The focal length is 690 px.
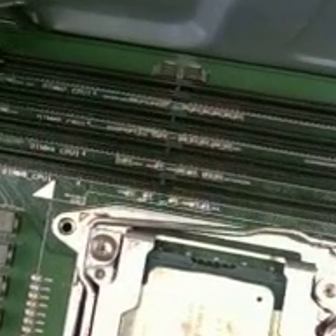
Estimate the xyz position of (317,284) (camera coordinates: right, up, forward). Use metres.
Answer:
(0.044, -0.035, 0.220)

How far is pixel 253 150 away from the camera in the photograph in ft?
0.75

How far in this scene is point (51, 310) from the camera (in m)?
0.22

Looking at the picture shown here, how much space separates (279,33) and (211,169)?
1.84 inches

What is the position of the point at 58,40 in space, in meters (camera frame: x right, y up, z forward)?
(-0.037, 0.043, 0.229)

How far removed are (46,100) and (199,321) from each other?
85mm

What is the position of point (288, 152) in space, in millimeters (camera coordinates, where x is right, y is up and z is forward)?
(37, 5, 231)

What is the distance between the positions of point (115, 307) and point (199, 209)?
0.135 feet

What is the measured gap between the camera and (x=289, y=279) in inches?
8.63

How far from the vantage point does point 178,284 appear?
21.5 centimetres

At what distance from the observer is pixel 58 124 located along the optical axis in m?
0.22

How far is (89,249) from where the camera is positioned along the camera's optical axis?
0.22 m

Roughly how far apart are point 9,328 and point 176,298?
0.175 ft

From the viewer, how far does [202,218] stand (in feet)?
0.74

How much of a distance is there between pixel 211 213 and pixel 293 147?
3.3cm

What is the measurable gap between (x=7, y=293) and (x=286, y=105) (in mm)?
107

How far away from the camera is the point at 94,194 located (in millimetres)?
223

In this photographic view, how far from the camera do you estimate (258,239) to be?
0.23 metres
